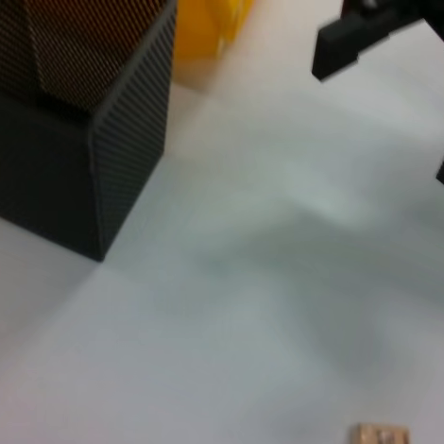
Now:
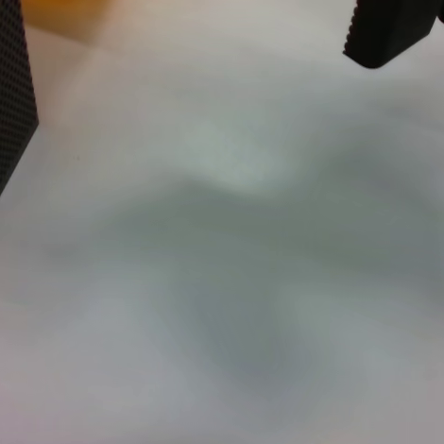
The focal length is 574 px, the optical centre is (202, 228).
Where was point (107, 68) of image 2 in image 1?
[216, 114]
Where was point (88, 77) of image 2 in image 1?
[202, 120]
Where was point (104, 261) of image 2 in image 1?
[207, 260]
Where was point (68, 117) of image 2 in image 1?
[186, 150]
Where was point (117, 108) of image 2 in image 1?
[222, 145]
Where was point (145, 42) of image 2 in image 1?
[246, 95]
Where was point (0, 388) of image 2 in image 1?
[131, 344]
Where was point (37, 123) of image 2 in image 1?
[163, 153]
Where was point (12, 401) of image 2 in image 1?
[139, 353]
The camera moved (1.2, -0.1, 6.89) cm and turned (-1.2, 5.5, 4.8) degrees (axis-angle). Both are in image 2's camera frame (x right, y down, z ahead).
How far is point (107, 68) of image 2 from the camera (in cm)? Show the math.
Same point in image 1: (216, 114)
Lens distortion: small
Corrected for the turn = (216, 114) rotated by (1.2, -5.5, -4.8) degrees = (151, 103)
Shift in x = 151 - 107 = 44 px
Pixels from centre = 151 - 202 = -51 px
Depth = (focal length * move right - pixels from centre * move ahead) / shift = (574 * 1.2 - (-51) * 6.89) / 44 = (688.8 - (-351.39)) / 44 = 1040.19 / 44 = 23.6 cm
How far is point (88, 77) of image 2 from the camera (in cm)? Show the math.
Same point in image 1: (202, 120)
Lens distortion: small
Corrected for the turn = (202, 120) rotated by (1.2, -5.5, -4.8) degrees = (137, 110)
Shift in x = 137 - 88 = 49 px
Pixels from centre = 137 - 202 = -65 px
Depth = (focal length * move right - pixels from centre * move ahead) / shift = (574 * 1.2 - (-65) * 6.89) / 49 = (688.8 - (-447.85)) / 49 = 1136.65 / 49 = 23.2 cm
